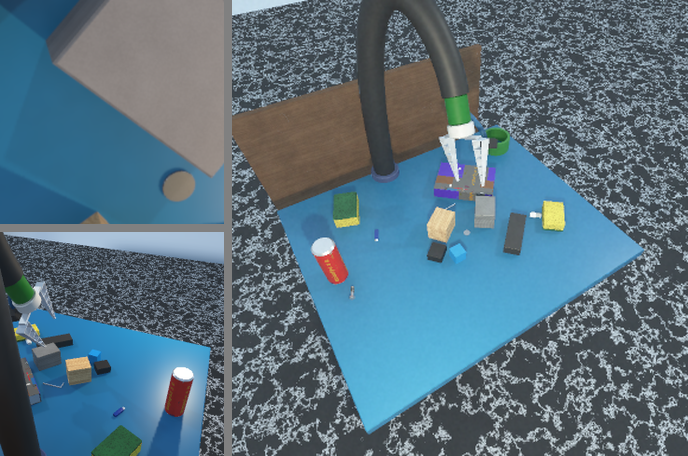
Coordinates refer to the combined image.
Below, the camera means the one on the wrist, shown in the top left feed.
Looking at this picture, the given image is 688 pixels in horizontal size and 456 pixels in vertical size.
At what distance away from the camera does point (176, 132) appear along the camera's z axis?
16.5 centimetres

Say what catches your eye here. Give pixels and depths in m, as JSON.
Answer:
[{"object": "block", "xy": [169, 54], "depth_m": 0.156}, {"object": "coin", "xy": [178, 185], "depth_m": 0.231}]

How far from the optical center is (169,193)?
23.2cm

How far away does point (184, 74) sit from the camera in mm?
159

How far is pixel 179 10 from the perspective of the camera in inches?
6.00
